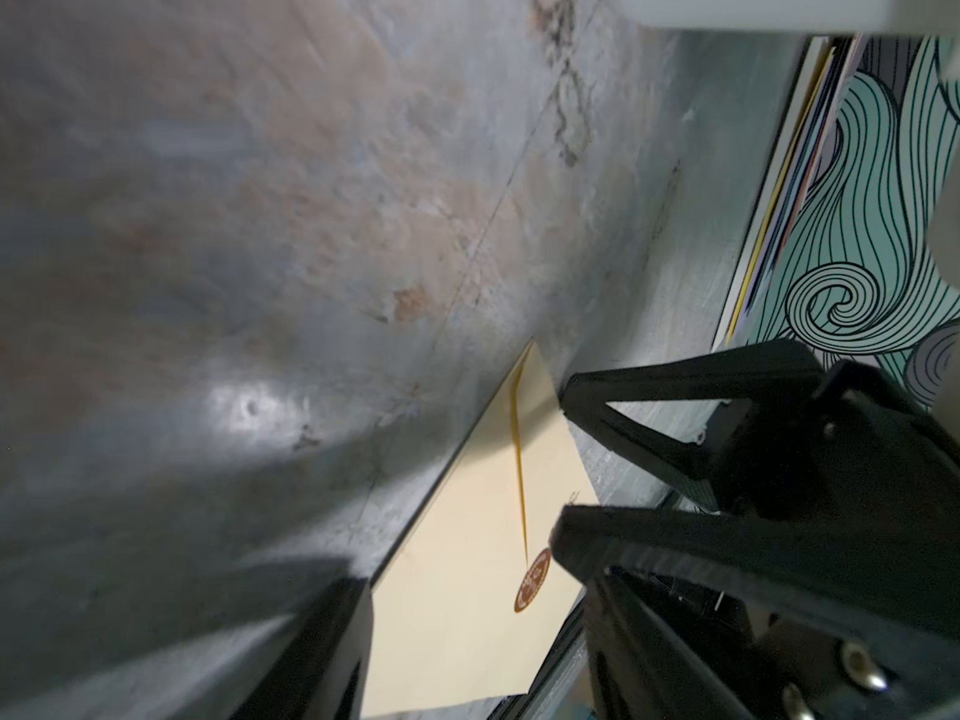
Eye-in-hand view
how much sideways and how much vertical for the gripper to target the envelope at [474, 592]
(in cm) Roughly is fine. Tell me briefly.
Move the gripper 0 cm left and 5 cm down.
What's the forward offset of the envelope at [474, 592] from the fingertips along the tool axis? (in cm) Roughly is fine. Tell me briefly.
Roughly 4 cm ahead of the tips.
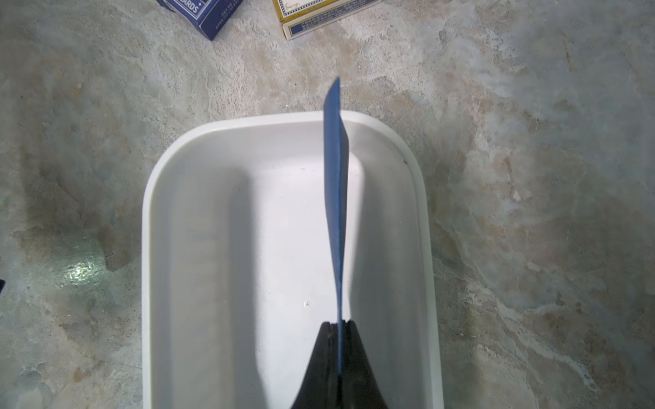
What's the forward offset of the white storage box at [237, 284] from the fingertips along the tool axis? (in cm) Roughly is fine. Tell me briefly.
Roughly 8 cm ahead of the tips.
